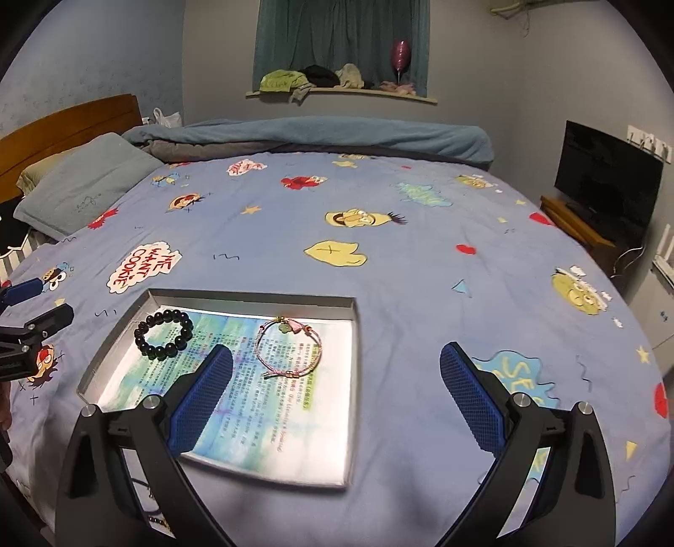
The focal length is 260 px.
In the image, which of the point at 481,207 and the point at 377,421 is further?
the point at 481,207

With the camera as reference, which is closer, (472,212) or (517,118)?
(472,212)

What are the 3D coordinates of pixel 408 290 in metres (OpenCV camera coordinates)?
(0.100, 0.019, 0.337)

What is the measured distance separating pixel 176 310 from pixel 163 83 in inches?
89.60

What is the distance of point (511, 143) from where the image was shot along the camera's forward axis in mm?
1633

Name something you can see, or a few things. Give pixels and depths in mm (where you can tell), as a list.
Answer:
- TV (607, 181)
- blue cartoon-print bedspread (379, 261): 392 mm
- rolled blanket (316, 135): 990 mm

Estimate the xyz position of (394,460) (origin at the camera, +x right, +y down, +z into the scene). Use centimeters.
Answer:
(4.9, 15.0, 16.8)

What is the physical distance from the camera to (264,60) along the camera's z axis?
5.268 feet

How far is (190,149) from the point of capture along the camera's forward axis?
96.9 centimetres

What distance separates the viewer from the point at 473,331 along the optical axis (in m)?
0.274

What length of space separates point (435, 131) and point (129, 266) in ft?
3.861

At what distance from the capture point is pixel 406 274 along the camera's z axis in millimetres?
365

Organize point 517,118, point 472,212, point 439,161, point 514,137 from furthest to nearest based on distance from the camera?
point 514,137, point 517,118, point 439,161, point 472,212

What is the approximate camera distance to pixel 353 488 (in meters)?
0.149

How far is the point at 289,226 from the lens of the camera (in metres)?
0.489

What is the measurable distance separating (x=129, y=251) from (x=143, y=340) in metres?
0.295

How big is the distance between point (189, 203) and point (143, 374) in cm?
52.9

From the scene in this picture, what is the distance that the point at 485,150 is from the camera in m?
0.900
